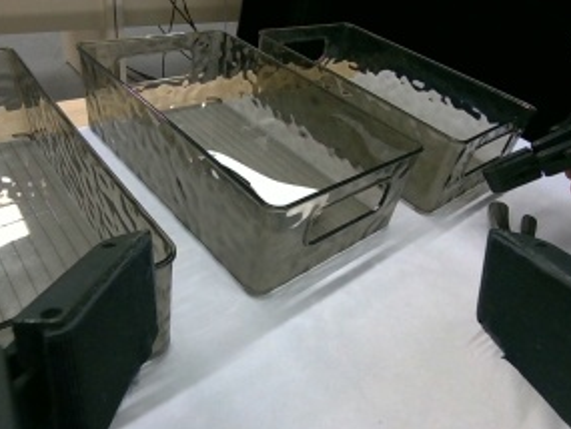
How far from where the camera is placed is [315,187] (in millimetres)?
391

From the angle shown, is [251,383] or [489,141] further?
[489,141]

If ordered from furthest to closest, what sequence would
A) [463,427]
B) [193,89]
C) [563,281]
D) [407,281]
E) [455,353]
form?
1. [193,89]
2. [407,281]
3. [455,353]
4. [463,427]
5. [563,281]

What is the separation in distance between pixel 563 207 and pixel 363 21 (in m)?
0.831

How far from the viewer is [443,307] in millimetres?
305

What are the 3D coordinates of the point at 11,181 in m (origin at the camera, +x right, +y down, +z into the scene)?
(-0.208, -0.025, 0.327)

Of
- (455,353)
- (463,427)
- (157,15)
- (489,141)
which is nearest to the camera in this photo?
(463,427)

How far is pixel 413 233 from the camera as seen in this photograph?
365mm

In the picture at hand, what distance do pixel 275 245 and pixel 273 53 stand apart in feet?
0.976

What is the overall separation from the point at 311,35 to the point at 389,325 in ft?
1.262

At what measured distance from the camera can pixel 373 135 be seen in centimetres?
35.3

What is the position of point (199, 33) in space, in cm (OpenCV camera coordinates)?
(-8.6, -18.1, 43.7)

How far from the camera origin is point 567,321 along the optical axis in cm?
7.2

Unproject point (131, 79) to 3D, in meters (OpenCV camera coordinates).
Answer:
(-0.148, -0.130, 0.418)

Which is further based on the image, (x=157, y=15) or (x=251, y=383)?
(x=157, y=15)

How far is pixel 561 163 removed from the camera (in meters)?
0.335

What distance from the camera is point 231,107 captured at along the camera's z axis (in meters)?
0.484

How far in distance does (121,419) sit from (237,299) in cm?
9.7

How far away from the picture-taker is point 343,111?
1.209ft

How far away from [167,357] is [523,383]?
0.709 ft

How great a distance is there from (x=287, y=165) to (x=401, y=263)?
0.471 ft

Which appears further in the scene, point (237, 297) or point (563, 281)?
point (237, 297)

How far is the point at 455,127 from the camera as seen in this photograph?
0.494 meters
